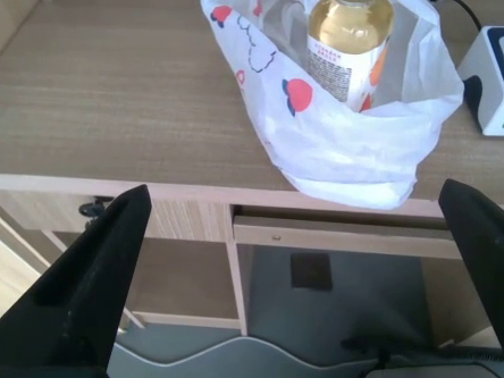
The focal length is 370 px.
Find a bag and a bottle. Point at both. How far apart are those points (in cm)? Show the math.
Bag: pixel (345, 153), depth ≈ 30.4 cm
Bottle: pixel (351, 23), depth ≈ 27.8 cm
Gap in the image plane ≈ 9.6 cm
Depth gap = 30.4 - 27.8 = 2.6 cm
Straight-line distance = sqrt(gap in the image plane^2 + depth gap^2) = sqrt(9.6^2 + 2.6^2) = 9.9 cm
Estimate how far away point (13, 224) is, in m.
0.53
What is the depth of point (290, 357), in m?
0.95
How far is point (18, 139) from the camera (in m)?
0.40
